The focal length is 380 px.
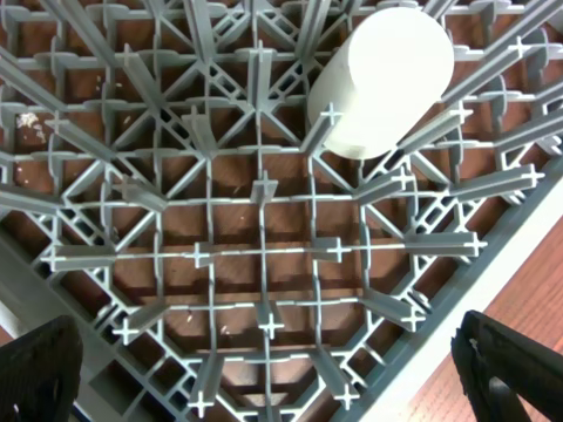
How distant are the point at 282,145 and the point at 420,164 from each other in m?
0.106

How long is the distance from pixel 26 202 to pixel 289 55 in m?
0.208

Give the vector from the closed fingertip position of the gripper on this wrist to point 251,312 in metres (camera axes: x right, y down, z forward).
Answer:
(-0.018, 0.042, 0.192)

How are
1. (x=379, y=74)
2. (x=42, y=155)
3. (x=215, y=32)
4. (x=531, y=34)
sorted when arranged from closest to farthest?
(x=379, y=74)
(x=42, y=155)
(x=215, y=32)
(x=531, y=34)

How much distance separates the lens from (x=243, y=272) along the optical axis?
0.289 meters

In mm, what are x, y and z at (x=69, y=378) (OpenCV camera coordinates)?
(-50, 39, 86)

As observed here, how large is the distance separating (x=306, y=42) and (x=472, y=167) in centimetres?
16.1

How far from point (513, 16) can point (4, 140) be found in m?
0.417

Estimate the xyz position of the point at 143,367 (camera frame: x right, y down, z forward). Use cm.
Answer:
(-10.0, 11.4, 27.0)

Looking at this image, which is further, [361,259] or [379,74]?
[361,259]

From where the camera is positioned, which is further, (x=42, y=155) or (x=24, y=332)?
(x=42, y=155)

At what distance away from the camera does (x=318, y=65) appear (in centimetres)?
29.2

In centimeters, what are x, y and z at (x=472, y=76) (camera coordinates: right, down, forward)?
(12.5, -8.9, 25.6)

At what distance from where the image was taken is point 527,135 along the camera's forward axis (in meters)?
0.289

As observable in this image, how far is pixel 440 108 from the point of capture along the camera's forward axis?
0.294m

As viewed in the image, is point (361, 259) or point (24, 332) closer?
point (24, 332)

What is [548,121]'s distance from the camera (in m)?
0.277

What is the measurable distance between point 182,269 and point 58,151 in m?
0.124

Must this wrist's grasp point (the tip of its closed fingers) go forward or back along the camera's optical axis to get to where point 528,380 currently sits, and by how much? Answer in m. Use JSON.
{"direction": "back", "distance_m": 0.022}

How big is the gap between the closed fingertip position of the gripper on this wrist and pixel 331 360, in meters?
0.168

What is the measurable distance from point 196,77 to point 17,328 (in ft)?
0.685

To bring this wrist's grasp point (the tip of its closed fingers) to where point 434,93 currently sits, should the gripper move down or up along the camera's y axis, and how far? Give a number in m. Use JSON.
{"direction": "up", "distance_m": 0.095}

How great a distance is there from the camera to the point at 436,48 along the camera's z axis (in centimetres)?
19.6

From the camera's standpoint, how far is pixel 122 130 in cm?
28.5

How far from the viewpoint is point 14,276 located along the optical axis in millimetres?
241

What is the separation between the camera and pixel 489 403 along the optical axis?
8.6cm

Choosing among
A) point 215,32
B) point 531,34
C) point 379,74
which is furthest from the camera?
point 531,34
